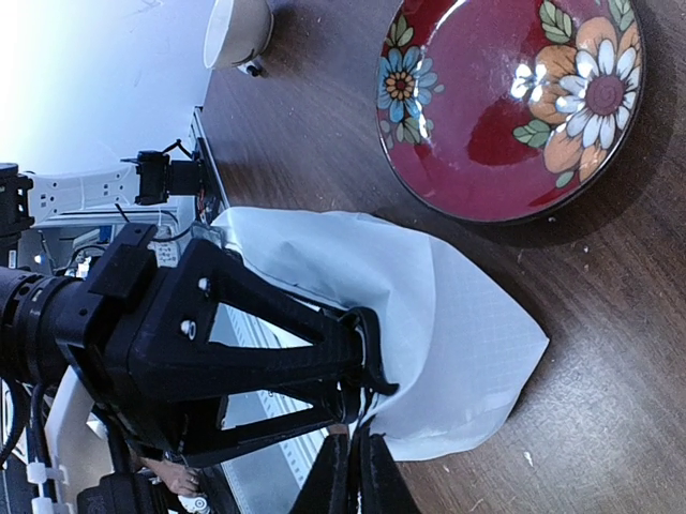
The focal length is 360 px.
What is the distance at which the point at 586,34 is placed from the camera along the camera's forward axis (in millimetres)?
114

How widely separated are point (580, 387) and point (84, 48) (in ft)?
2.756

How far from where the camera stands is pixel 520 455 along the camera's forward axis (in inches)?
6.33

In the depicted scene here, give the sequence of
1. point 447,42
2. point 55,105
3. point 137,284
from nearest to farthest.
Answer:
point 137,284 → point 447,42 → point 55,105

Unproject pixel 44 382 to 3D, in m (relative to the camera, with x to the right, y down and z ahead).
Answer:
(-0.136, 0.058, 0.116)

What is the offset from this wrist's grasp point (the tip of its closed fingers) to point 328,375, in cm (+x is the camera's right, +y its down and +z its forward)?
(-0.9, -1.0, 3.8)

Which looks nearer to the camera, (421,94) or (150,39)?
(421,94)

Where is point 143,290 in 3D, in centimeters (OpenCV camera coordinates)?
(-7.4, 1.3, 11.6)

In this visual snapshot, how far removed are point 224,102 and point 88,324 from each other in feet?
1.733

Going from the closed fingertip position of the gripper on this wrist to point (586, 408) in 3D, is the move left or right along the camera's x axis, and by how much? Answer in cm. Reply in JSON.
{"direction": "right", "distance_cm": 10.9}

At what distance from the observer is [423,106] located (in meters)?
0.197

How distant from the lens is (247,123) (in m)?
0.447

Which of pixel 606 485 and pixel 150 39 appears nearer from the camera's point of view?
pixel 606 485

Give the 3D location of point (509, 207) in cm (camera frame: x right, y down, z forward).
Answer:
(7.1, -2.1, 15.0)

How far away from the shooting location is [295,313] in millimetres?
141

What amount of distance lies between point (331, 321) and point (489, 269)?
3.51 inches

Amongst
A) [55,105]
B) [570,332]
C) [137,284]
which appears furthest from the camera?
[55,105]

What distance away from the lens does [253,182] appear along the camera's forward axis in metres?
0.430

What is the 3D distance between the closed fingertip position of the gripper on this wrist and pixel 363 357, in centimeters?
4.7

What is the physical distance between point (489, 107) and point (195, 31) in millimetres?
666

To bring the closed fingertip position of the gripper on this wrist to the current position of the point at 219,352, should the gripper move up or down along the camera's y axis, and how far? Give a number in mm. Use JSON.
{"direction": "up", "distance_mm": 22}

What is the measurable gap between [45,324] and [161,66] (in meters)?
0.685

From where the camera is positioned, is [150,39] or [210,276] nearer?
[210,276]

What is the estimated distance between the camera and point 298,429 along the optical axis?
0.478 ft

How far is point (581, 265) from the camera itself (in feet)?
0.453

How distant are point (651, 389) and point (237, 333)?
48.8 cm

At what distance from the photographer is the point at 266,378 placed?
11.6cm
